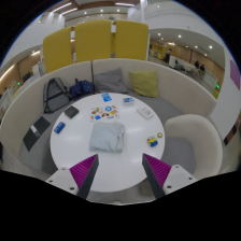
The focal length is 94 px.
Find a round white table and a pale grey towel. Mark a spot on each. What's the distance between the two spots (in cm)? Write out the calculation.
Round white table: pixel (122, 167), depth ≈ 44.6 cm
Pale grey towel: pixel (106, 135), depth ≈ 55.4 cm
Difference in the image plane ≈ 17.9 cm
Depth difference = 55.4 − 44.6 = 10.8 cm
Total distance = √(difference in the image plane² + depth difference²) = √(17.9² + 10.8²) = 20.9 cm
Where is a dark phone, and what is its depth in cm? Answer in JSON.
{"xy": [71, 111], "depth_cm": 67.9}
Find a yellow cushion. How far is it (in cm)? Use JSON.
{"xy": [143, 83], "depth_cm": 125.0}
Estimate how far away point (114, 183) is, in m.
0.39
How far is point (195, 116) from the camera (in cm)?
67.7
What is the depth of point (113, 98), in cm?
83.5
